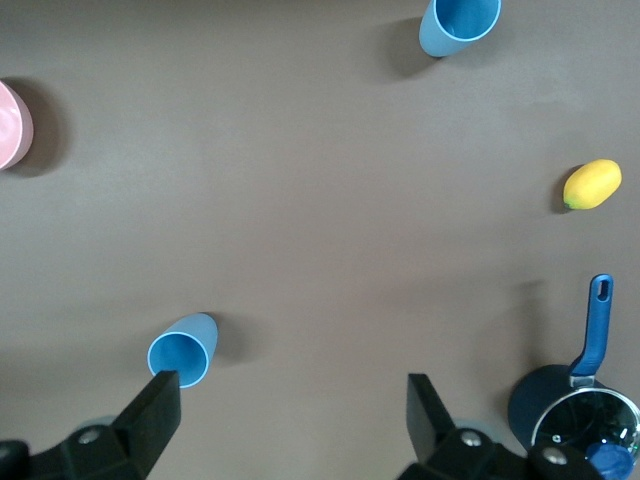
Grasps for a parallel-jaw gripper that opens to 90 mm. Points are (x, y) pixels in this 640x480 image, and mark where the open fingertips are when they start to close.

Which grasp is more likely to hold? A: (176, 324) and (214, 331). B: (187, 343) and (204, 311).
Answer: B

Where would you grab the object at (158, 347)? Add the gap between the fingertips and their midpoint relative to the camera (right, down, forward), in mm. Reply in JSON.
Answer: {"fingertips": [[157, 330], [214, 366]], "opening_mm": 90, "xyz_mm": [-185, 146, 524]}

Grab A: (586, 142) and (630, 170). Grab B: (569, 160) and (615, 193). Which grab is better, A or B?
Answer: B

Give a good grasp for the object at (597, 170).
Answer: [[578, 214], [595, 155]]

